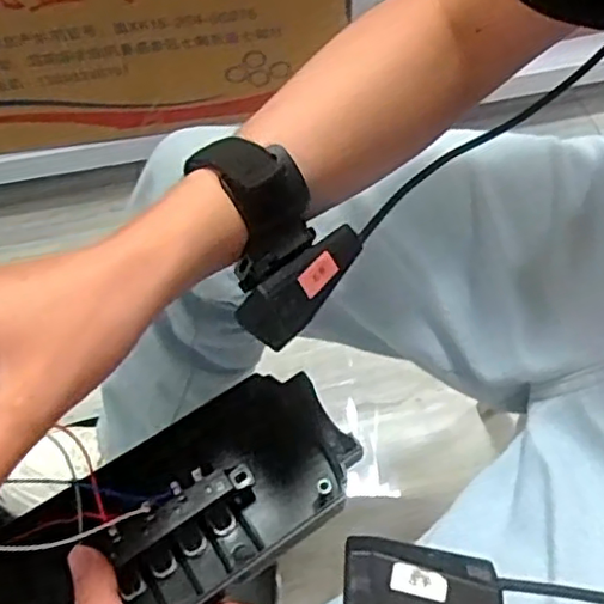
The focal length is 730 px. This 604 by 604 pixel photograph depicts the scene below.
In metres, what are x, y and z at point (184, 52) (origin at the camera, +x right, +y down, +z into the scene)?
(-0.158, -0.339, 0.957)

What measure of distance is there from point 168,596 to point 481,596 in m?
0.159

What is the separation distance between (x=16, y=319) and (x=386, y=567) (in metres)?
0.188

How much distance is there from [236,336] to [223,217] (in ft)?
1.106

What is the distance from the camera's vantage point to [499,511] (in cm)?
43.7

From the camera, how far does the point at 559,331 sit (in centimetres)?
43.3

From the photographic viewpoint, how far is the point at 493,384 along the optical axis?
1.558ft

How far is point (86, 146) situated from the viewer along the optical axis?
44.95 inches

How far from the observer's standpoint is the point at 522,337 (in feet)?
1.467

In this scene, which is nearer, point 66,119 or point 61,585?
point 61,585

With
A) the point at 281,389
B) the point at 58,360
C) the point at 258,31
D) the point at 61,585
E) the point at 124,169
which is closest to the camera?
the point at 58,360

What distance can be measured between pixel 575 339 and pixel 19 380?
11.95 inches

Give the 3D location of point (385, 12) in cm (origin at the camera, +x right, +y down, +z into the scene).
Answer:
(4.3, -15.0, 36.0)

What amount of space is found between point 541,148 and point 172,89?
2.213ft

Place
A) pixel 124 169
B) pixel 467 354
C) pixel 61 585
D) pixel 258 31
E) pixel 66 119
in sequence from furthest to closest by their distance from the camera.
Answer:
pixel 124 169 → pixel 66 119 → pixel 258 31 → pixel 467 354 → pixel 61 585

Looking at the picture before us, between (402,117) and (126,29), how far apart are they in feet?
2.294

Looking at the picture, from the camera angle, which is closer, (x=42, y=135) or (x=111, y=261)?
(x=111, y=261)

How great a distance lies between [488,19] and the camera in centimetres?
34.5

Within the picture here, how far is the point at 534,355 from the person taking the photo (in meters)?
0.442

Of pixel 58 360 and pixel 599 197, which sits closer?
pixel 58 360

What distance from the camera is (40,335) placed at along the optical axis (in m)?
0.276

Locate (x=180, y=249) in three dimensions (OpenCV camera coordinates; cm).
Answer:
(-5.0, -2.3, 30.1)

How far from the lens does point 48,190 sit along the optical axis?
1.233 meters
